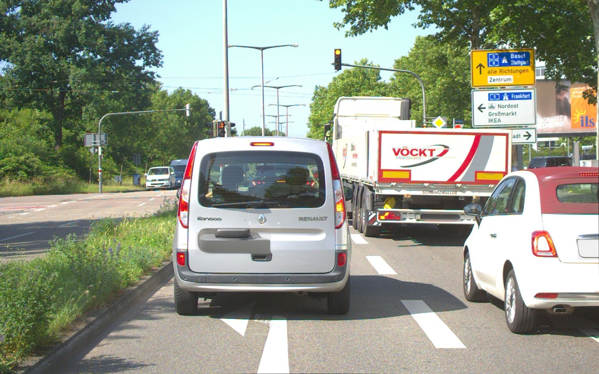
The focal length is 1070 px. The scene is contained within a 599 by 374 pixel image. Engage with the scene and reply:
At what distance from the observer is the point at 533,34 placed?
3904 cm

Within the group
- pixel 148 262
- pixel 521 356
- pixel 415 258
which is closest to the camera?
pixel 521 356

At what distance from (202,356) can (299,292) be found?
5.47ft

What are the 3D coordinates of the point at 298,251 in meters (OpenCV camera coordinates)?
(0.01, 0.63, 9.96)

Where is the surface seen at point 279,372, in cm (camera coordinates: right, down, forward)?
(-13, 137, 778)

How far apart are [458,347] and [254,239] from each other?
2201mm

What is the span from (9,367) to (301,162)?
5.82 metres

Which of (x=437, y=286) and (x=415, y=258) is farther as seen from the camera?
(x=415, y=258)

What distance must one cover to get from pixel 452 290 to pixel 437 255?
5171mm

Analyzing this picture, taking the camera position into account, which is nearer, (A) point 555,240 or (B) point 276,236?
(A) point 555,240

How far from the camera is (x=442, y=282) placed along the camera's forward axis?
13932 millimetres

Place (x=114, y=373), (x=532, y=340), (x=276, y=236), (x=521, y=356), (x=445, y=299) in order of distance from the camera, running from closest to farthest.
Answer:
1. (x=114, y=373)
2. (x=521, y=356)
3. (x=532, y=340)
4. (x=276, y=236)
5. (x=445, y=299)

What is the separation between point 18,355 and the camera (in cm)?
748

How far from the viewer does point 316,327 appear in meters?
9.97

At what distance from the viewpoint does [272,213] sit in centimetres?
991

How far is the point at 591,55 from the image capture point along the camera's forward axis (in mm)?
31664

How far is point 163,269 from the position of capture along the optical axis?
1391 centimetres

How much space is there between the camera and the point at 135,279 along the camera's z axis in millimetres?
11836

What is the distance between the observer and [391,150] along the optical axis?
19.9 metres

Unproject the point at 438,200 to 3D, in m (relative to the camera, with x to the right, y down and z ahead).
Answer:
(2.88, 0.35, 21.86)

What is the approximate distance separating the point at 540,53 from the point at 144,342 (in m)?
25.6

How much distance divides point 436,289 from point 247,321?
3602mm

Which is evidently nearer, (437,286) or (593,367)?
(593,367)
